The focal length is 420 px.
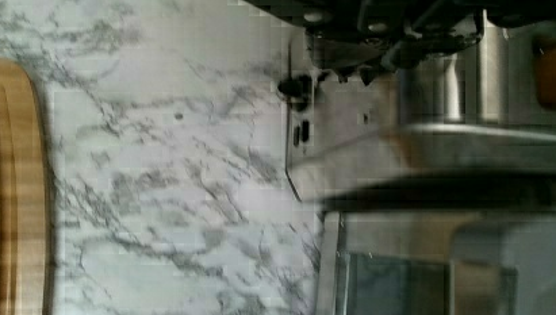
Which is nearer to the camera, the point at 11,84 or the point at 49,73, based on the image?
the point at 11,84

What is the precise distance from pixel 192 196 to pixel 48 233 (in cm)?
9.8

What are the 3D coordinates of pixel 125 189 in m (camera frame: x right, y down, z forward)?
(-0.112, 0.024, 0.307)

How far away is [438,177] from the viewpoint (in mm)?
204

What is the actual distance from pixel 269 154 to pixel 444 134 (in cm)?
17.7

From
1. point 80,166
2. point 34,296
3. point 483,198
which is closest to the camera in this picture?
point 483,198

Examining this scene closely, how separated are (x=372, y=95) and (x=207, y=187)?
0.531 feet

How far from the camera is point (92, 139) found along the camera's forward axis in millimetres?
306

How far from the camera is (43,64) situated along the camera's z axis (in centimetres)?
30.4

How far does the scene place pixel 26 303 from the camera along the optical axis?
0.262m

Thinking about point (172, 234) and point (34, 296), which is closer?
point (34, 296)

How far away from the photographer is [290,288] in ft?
1.092

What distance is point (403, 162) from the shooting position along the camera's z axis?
0.204 meters

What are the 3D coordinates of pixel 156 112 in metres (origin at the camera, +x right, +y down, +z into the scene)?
(-0.094, -0.034, 0.323)

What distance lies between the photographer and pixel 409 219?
235 mm

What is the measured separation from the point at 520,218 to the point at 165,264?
240 mm

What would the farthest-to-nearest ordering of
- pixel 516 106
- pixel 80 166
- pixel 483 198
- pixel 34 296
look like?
pixel 80 166, pixel 34 296, pixel 483 198, pixel 516 106

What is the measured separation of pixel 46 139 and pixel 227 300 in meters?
0.175

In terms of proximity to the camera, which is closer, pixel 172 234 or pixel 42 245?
pixel 42 245

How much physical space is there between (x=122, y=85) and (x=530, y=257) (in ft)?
0.934

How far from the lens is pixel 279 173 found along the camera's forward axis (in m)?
0.345

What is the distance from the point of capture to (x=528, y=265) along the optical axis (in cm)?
13.5

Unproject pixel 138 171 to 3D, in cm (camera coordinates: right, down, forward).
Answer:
(-10.4, 1.0, 31.2)
